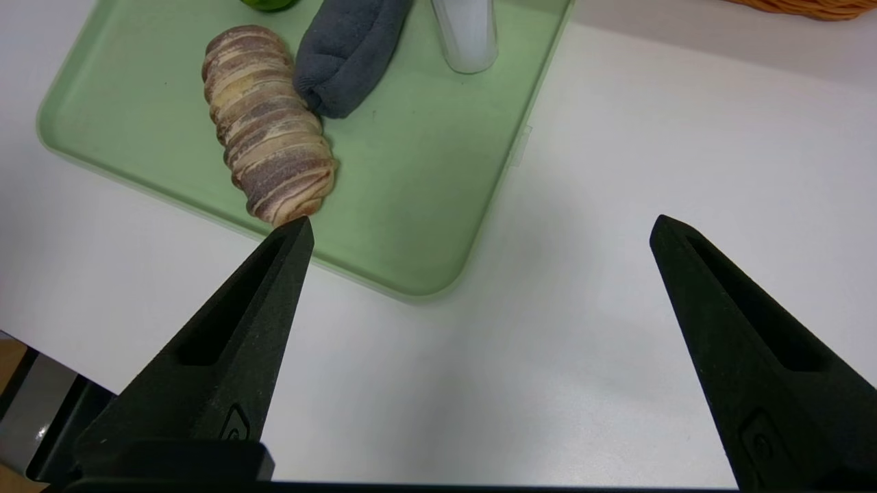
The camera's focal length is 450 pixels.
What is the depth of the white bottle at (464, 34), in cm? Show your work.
Real size ~ 3.5 cm
Endpoints: (442, 37), (496, 31)
Size in pixels = sqrt((496 - 442)**2 + (37 - 31)**2) = 54 px
Distance = focal length * real size / size in pixels = 450 * 3.5 / 54 = 29.2 cm
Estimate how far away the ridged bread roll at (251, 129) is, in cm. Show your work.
Real size ~ 6.3 cm
Endpoints: (220, 142), (306, 107)
Size in pixels = sqrt((306 - 220)**2 + (142 - 107)**2) = 93 px
Distance = focal length * real size / size in pixels = 450 * 6.3 / 93 = 30.5 cm
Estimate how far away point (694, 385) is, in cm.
25.7
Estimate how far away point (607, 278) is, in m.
0.277
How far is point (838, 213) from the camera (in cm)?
26.4
